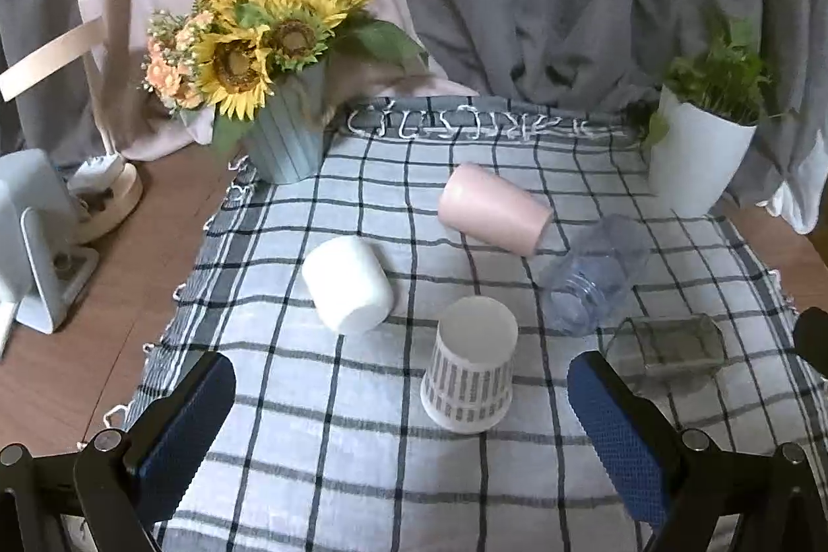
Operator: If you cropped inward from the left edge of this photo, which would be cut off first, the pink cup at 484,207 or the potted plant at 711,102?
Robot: The pink cup.
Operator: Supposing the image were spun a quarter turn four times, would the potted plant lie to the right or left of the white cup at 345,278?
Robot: Right.
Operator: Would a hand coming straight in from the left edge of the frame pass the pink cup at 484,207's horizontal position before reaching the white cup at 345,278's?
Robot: No.
